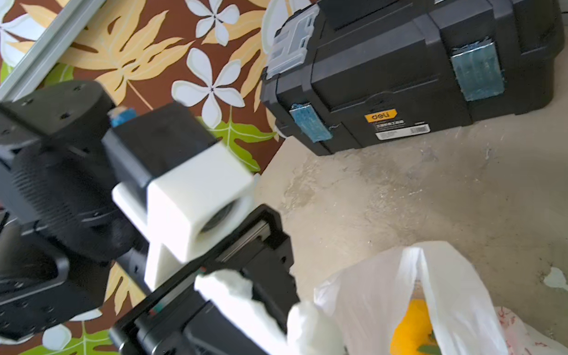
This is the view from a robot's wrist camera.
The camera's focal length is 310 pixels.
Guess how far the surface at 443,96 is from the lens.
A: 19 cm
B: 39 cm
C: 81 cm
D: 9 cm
B
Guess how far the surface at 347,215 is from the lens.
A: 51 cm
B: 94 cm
A
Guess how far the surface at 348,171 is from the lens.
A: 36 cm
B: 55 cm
B
